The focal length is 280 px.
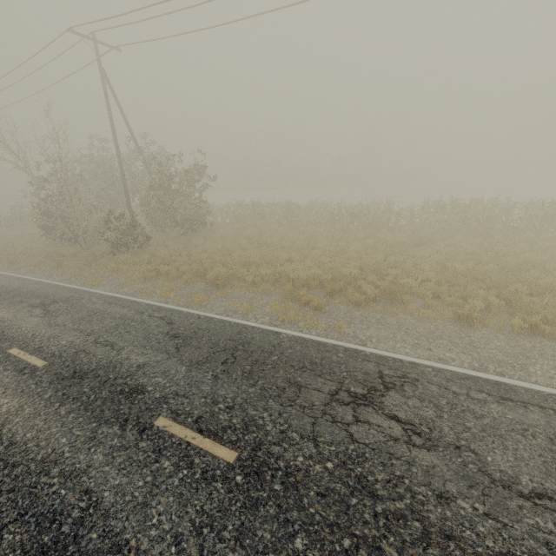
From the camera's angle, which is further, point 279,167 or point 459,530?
point 279,167

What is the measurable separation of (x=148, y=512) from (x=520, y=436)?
5612 mm

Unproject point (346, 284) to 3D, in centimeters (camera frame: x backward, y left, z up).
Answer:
(-1010, -248, -24)

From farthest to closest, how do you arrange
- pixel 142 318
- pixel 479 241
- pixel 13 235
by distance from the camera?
pixel 13 235 → pixel 479 241 → pixel 142 318

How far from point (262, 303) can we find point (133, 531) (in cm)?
672

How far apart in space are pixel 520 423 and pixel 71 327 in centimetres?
1119

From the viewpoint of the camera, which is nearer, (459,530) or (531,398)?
(459,530)

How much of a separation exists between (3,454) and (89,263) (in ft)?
44.0

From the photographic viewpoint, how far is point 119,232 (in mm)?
16219

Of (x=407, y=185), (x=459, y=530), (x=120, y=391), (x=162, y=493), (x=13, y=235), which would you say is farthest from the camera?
(x=407, y=185)

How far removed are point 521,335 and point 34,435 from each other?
35.4 ft

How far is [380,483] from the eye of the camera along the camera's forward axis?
3838mm

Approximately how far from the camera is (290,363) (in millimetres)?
6355

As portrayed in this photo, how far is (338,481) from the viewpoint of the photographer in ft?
12.8

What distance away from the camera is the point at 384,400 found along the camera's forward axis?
17.0 feet

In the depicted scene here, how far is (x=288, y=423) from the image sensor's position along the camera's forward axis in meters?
4.84

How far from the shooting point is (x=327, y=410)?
16.5 feet

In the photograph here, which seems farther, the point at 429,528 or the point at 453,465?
the point at 453,465

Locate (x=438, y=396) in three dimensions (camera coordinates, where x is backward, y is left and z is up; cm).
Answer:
(-519, -299, -221)

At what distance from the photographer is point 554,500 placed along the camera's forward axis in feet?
11.5

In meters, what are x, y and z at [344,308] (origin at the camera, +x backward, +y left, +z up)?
(-8.93, -2.13, -0.99)

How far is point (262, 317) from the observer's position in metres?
8.80
